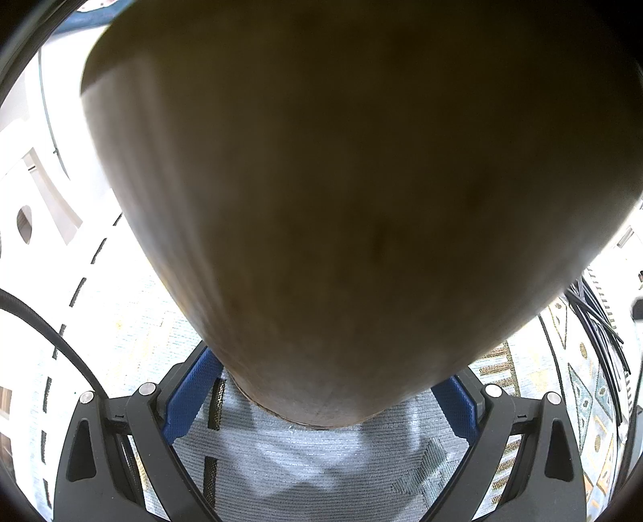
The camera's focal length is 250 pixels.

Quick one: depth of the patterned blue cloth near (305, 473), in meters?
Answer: approximately 0.087 m
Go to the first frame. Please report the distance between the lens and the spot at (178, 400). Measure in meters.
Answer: approximately 0.069 m
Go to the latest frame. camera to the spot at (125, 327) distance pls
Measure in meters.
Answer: approximately 0.119 m
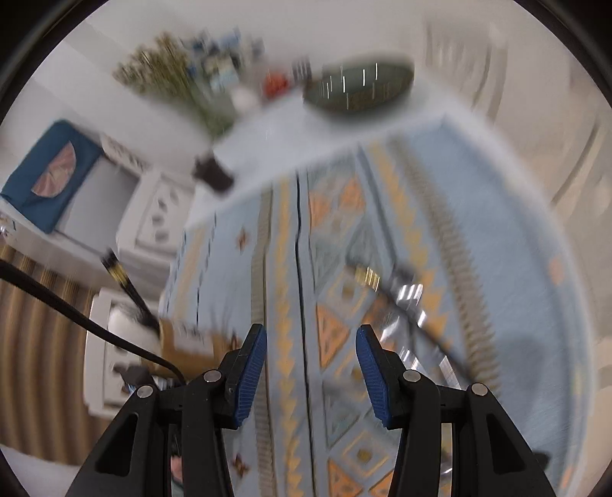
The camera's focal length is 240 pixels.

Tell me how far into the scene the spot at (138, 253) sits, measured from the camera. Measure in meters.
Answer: approximately 0.549 m
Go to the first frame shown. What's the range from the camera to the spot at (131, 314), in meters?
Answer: approximately 0.125 m
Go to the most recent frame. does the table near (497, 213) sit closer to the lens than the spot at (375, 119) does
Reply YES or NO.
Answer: YES
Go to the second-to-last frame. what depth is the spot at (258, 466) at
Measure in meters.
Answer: approximately 0.087 m
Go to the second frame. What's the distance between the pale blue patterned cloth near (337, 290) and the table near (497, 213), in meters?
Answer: approximately 0.233 m
